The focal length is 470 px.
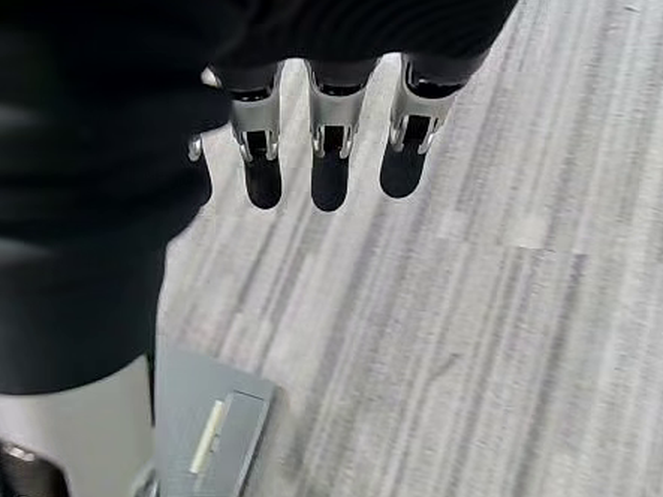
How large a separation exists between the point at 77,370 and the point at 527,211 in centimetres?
67.7

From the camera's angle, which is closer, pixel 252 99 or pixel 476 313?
pixel 252 99

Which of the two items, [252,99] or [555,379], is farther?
[555,379]

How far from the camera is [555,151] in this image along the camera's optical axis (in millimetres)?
694

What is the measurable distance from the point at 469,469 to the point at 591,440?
0.444ft

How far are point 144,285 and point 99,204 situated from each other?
0.017m

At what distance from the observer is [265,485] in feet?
2.090

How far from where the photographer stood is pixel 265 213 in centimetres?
87.6

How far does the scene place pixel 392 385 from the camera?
2.089 ft

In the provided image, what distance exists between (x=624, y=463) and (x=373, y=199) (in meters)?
0.482

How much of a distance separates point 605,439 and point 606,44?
0.537 metres

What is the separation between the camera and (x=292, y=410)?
2.216ft

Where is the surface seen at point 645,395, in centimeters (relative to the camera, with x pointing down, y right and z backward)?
(16.2, 34.0, -53.0)

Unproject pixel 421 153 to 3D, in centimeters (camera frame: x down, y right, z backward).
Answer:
(-3.1, 2.9, -16.6)

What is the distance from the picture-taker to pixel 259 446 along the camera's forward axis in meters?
0.667

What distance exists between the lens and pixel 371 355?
66.7cm

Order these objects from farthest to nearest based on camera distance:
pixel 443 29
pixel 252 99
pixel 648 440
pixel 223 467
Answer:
pixel 223 467 → pixel 648 440 → pixel 252 99 → pixel 443 29

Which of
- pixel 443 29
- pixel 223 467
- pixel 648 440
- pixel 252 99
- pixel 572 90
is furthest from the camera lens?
pixel 572 90

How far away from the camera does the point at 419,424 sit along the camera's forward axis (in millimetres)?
600

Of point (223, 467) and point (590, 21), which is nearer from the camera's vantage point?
point (223, 467)

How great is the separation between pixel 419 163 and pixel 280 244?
668 mm

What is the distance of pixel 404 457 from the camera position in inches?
23.15

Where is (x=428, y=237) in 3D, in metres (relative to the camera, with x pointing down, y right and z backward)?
(-0.014, 0.141, -0.717)
